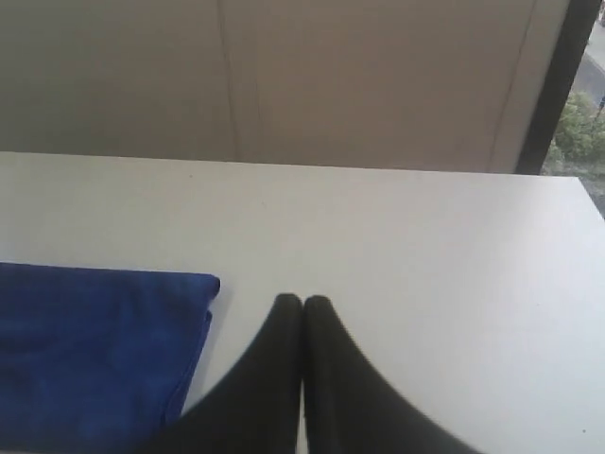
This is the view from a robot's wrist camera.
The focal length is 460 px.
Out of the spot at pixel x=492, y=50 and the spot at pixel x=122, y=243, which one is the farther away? spot at pixel x=492, y=50
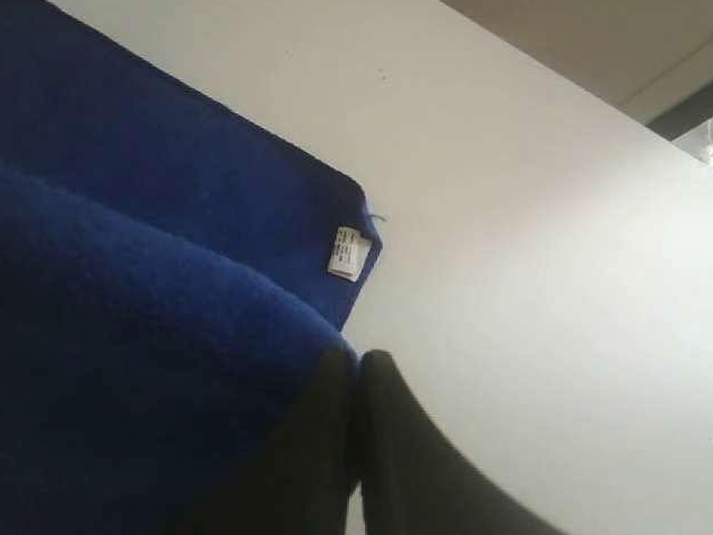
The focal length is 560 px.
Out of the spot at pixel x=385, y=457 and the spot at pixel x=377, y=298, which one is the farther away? spot at pixel x=377, y=298
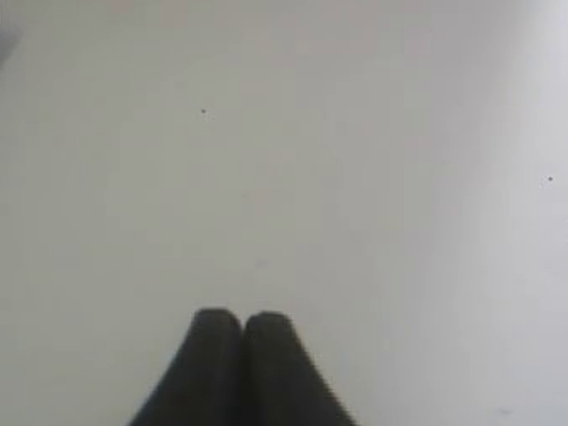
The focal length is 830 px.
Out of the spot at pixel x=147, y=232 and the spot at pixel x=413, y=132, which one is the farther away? spot at pixel x=413, y=132
